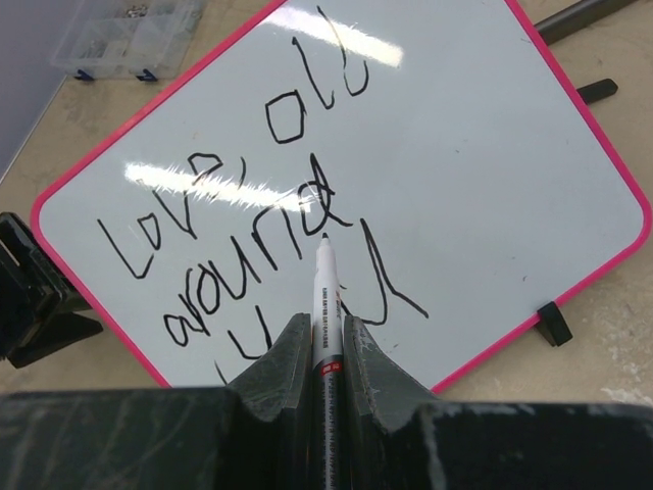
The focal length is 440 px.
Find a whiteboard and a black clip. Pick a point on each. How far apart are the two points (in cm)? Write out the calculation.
Whiteboard: pixel (383, 125), depth ≈ 29.1 cm
Black clip: pixel (551, 327), depth ≈ 30.6 cm
Difference in the image plane ≈ 18.0 cm
Depth difference = 30.6 - 29.1 = 1.5 cm
Distance = √(difference in the image plane² + depth difference²) = √(18.0² + 1.5²) = 18.1 cm
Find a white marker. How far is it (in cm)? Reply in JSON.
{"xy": [329, 380], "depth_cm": 10.8}
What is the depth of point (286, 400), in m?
0.079
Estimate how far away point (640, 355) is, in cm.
30.8
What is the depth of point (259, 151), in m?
0.294
